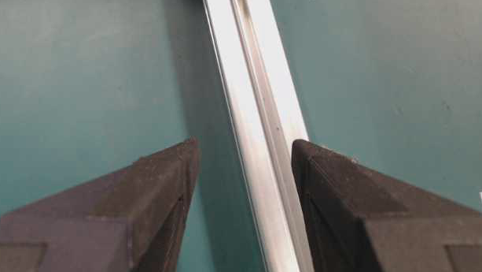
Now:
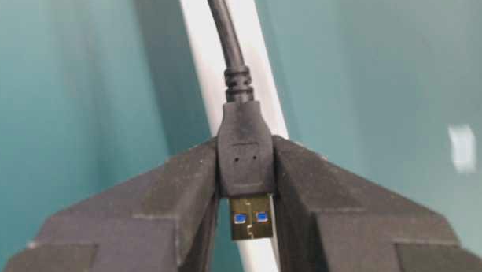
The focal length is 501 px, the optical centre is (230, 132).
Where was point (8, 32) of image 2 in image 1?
[57, 90]
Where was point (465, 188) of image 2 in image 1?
out of view
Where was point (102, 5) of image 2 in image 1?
[145, 69]
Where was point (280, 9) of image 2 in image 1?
[309, 74]
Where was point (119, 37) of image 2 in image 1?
[159, 96]
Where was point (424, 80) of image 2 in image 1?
[449, 139]
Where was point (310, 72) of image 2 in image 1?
[339, 131]
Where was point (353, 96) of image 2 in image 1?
[381, 153]
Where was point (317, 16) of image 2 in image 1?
[343, 80]
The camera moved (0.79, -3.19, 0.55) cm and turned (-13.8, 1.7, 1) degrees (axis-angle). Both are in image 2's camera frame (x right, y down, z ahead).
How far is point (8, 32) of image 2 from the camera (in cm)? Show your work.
Same point in image 1: (57, 90)
Lens distortion: small
Without the rotation = (57, 90) rotated by (13.8, -1.7, -1) degrees = (29, -34)
Shift in y = -34 - 32 = -66 px
Pixels from centre = -34 - 132 = -166 px
Depth = (focal length * move down - pixels from centre * move ahead) / shift = (501 * (-3.19) - (-166) * 0.55) / (-66) = (-1598.19 - (-91.3)) / (-66) = -1506.89 / (-66) = 22.8 cm
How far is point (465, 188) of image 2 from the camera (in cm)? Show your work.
Same point in image 1: out of view, so can't triangulate
Estimated depth ~ 22.6 cm
